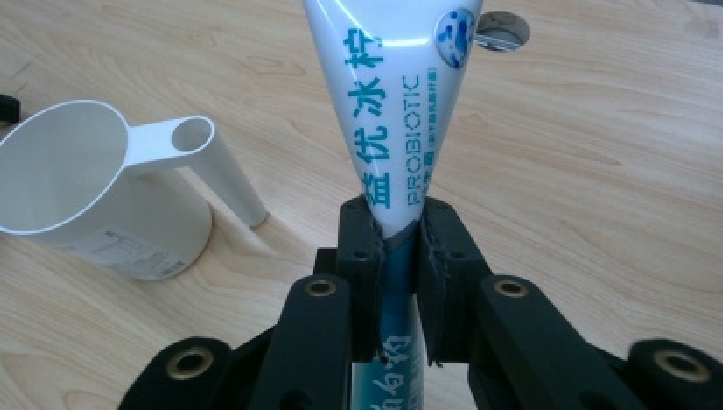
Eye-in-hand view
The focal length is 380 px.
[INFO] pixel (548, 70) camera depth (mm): 297
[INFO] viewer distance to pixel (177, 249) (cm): 23
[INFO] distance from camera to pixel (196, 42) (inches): 14
